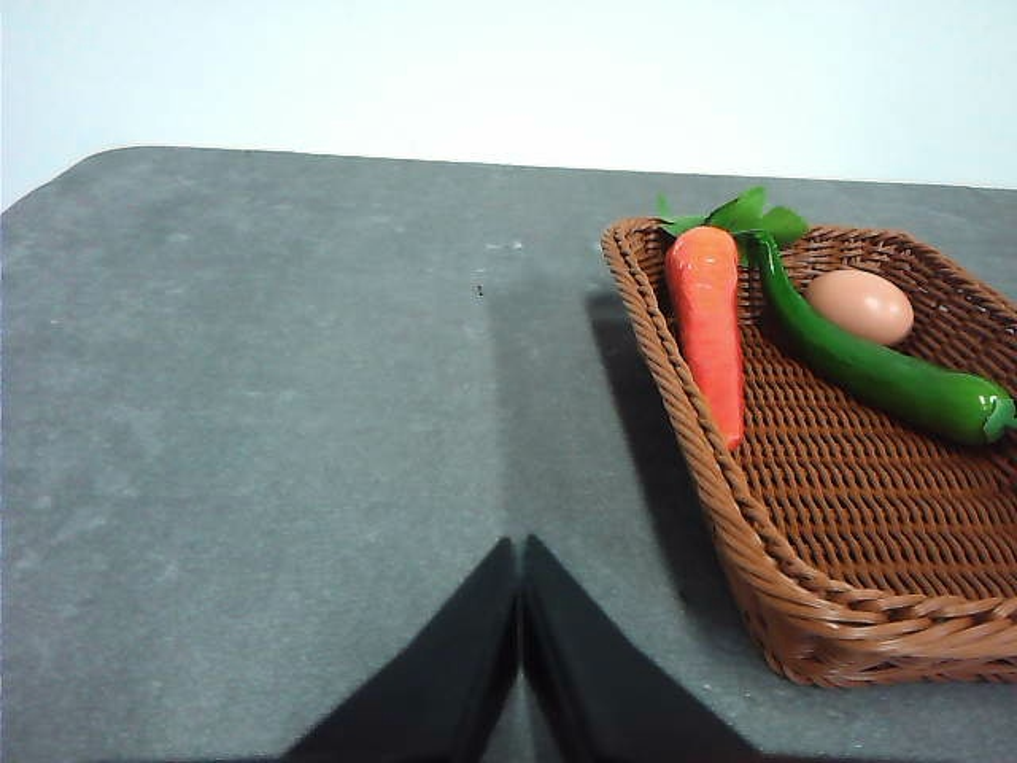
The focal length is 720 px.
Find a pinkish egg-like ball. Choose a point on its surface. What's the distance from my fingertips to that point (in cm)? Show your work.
Where the fingertips would meet: pixel (526, 555), depth ≈ 12.3 cm
Pinkish egg-like ball: pixel (858, 305), depth ≈ 39.5 cm
Forward = object depth - fingertip depth = 39.5 - 12.3 = 27.2 cm
Right of the fingertips ≈ 18.4 cm
Down from the fingertips ≈ -7.1 cm
Total distance = √(forward² + right² + down²) = √(27.2² + 18.4² + (-7.1)²) = 33.6 cm
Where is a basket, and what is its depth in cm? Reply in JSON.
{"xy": [825, 523], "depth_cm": 29.7}
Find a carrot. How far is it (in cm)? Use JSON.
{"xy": [707, 325], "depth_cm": 35.2}
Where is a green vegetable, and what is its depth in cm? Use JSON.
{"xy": [868, 366], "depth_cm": 36.0}
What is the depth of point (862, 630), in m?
0.190
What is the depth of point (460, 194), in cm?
64.6
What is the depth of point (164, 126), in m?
0.689
